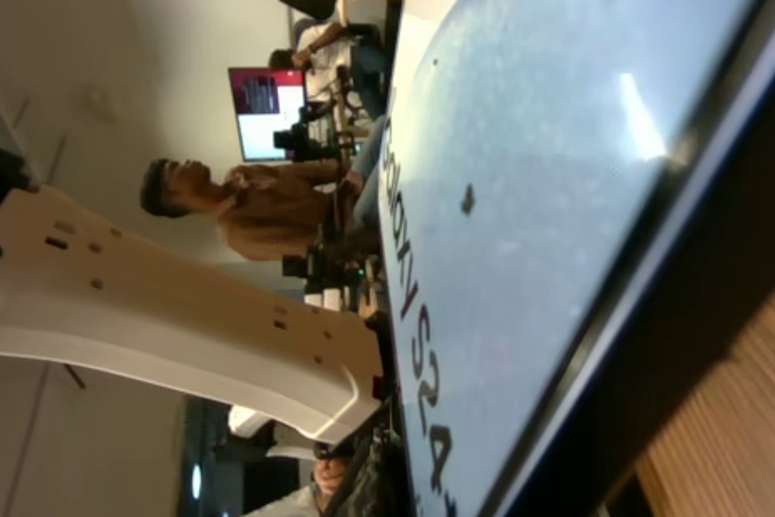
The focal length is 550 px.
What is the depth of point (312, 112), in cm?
237.0
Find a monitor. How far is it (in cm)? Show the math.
Position in the image: (268, 89)
Edge pixels: (236, 115), (298, 115)
Apparent size = 298 − 236 = 62 px
True size ≈ 29.0 cm
Depth = focal length × true size / apparent size = 550 × 29.0 / 62 = 257.3 cm
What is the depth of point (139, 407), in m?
3.604
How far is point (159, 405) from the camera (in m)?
3.643
